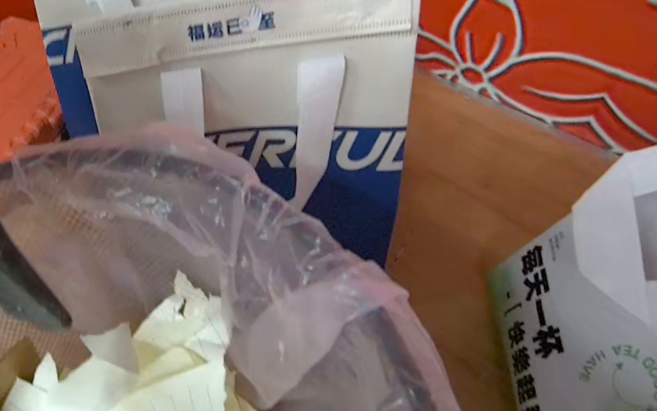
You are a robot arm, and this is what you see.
* **which farther the spot at (578, 57) vs the spot at (310, 105):** The spot at (578, 57).
* **depth reading for the spot at (524, 316):** 42.4 centimeters.
* **distance camera to the spot at (602, 402):** 36.0 centimeters.
* **the spot at (454, 26) depth from viewpoint:** 66.2 centimeters.
* **distance camera to the spot at (375, 161):** 36.7 centimeters.
* **Distance (the spot at (524, 316), the spot at (454, 26)):** 35.1 centimeters.
* **depth reading for the spot at (127, 277):** 24.0 centimeters.
